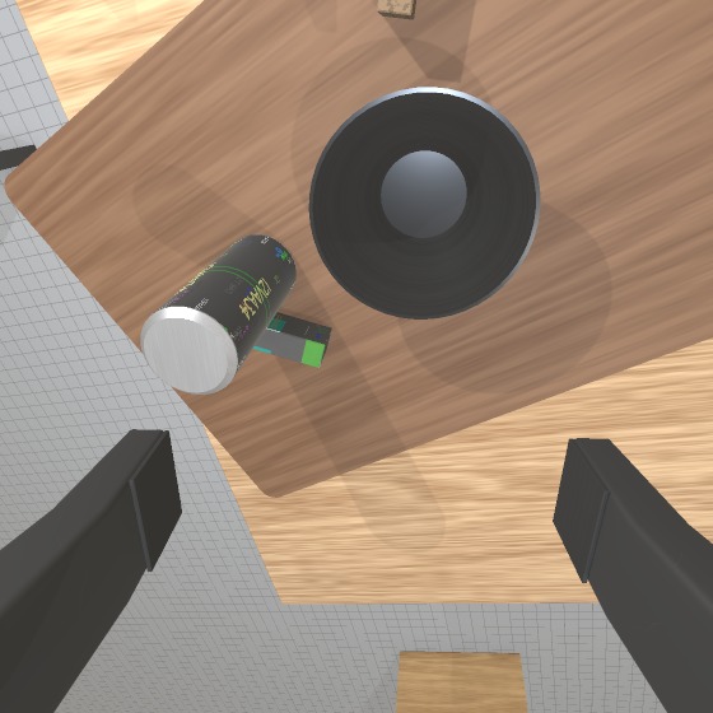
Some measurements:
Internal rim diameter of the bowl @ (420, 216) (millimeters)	124
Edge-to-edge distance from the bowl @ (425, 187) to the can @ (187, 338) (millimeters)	38
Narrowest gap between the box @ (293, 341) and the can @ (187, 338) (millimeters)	6
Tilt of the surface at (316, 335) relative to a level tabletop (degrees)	89
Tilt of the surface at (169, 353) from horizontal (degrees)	0
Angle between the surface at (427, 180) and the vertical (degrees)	90
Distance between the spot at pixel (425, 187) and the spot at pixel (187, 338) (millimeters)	178
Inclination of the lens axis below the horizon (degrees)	59
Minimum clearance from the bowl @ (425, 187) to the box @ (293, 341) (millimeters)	64
